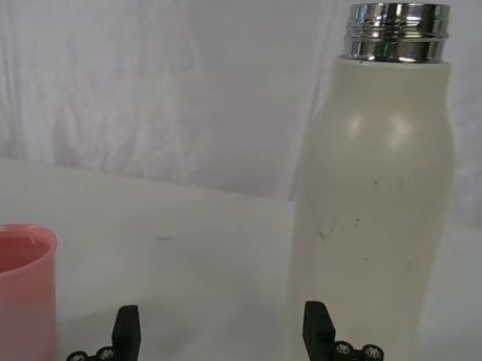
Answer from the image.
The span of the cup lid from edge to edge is one inch.
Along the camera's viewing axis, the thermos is seven inches out.
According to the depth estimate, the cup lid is six inches from the camera.
